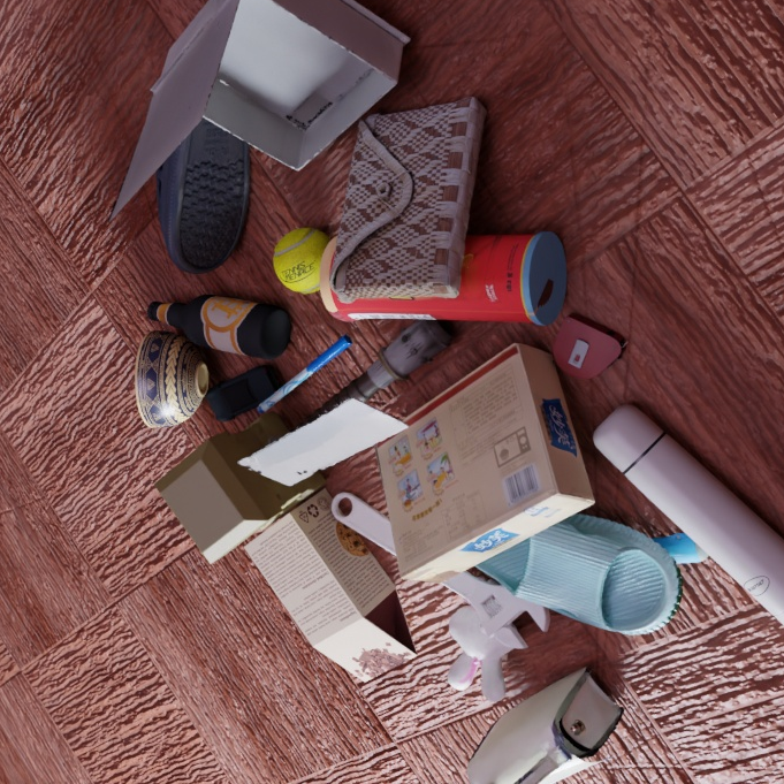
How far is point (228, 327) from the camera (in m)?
1.15
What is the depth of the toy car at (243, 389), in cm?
120.5
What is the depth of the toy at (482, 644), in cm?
110.4
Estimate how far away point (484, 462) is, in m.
0.96
